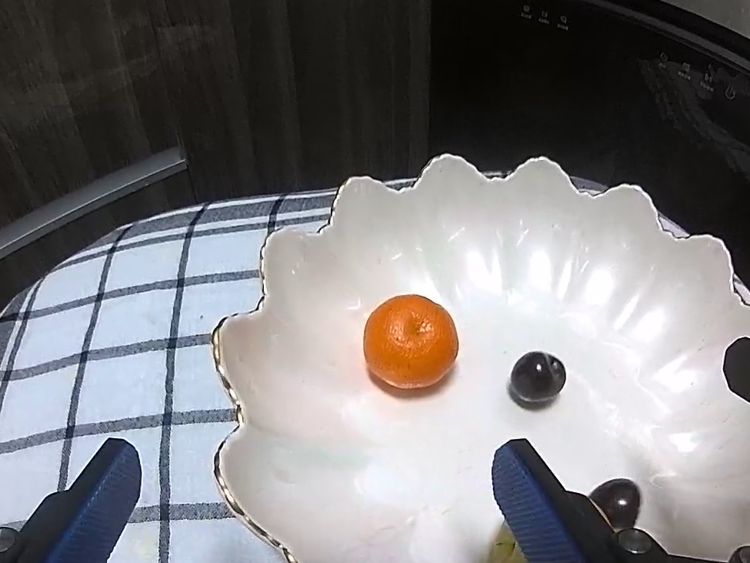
Which side edge of the image, right or left, would the white scalloped bowl near (652, 283) reach if pushed sideways along the longest route out? left
For the shortest reach from an image edge to the white scalloped bowl near (652, 283), should the arm enter from the right or left edge? right
From the camera's own point of view, is the cloth near (107, 345) toward its right or left? left
